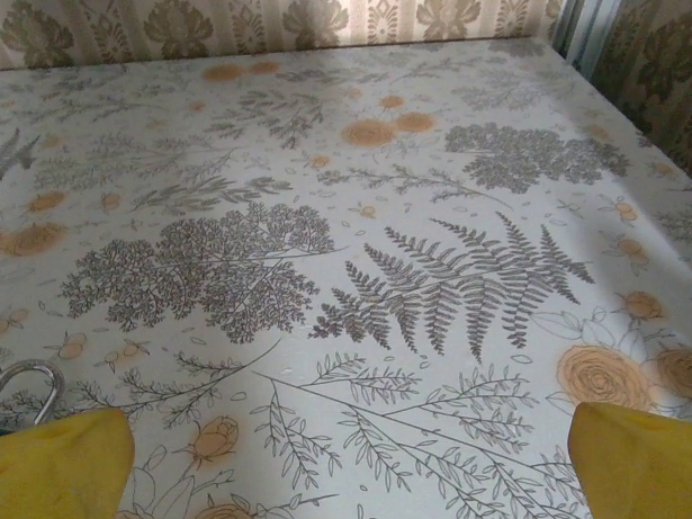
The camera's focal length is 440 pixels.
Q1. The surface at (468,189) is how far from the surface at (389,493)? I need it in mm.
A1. It's about 200 millimetres.

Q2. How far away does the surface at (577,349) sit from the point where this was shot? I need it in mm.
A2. Somewhere near 211 millimetres.

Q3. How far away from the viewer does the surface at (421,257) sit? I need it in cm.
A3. Somewhere near 25.6 centimetres.

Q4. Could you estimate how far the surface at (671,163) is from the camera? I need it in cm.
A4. Roughly 31.3 centimetres.

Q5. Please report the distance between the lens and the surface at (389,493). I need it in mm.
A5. Roughly 169 millimetres from the viewpoint.

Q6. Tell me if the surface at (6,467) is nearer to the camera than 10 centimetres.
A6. yes

